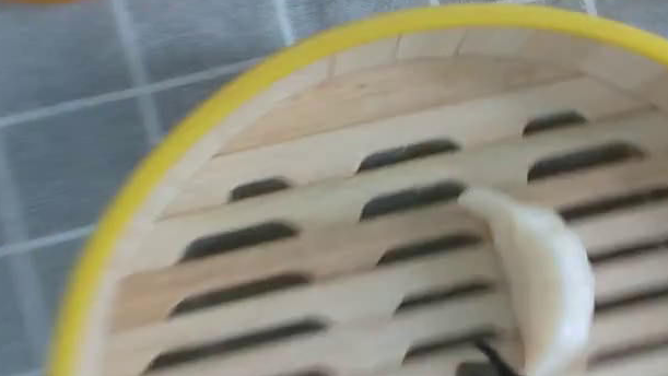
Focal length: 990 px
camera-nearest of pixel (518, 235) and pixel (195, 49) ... pixel (518, 235)
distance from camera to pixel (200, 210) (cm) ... 26.5
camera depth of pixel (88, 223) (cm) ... 29.2
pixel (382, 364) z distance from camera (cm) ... 26.4
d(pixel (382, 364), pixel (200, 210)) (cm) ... 6.4
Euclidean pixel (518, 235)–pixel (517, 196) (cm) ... 1.7
